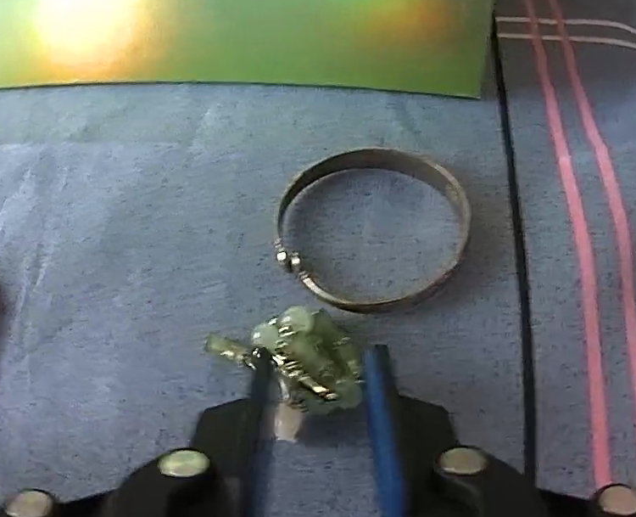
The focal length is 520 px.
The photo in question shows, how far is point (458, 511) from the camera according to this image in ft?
0.24

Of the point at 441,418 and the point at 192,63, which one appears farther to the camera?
the point at 192,63

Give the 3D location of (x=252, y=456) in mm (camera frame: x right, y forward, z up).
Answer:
(-11, 85, -34)

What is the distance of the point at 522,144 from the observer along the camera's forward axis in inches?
6.98

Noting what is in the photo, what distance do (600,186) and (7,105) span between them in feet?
0.90

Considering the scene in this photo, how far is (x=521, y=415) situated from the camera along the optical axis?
126 mm

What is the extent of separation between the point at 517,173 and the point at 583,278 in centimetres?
4.6

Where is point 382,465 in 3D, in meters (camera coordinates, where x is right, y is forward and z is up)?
(0.011, 0.085, -0.036)

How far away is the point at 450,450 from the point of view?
0.270 ft

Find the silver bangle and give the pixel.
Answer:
(373,236)

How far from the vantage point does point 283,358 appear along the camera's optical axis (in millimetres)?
123

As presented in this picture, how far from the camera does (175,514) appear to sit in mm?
71

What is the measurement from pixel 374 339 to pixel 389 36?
0.350 ft

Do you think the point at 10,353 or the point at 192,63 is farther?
the point at 192,63

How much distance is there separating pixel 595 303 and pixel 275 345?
9.4 cm

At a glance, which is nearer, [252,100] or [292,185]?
[292,185]

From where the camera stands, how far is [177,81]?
0.21 meters

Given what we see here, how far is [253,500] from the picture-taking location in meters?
0.08
